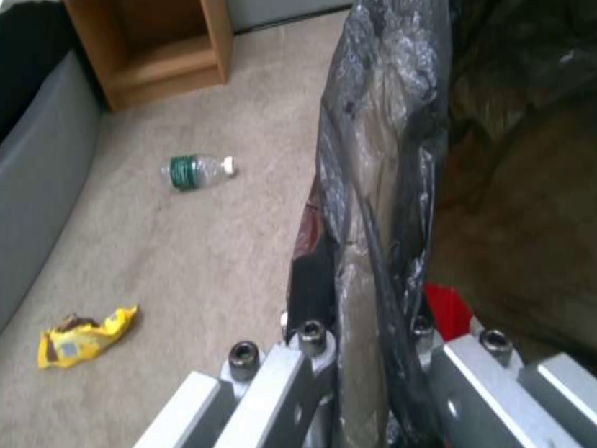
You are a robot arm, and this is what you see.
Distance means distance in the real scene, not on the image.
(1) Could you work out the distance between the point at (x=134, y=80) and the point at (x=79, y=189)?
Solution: My estimate is 37.2cm.
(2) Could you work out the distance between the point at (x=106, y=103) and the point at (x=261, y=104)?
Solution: My estimate is 56.5cm.
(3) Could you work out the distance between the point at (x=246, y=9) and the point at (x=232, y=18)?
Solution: My estimate is 6.0cm.
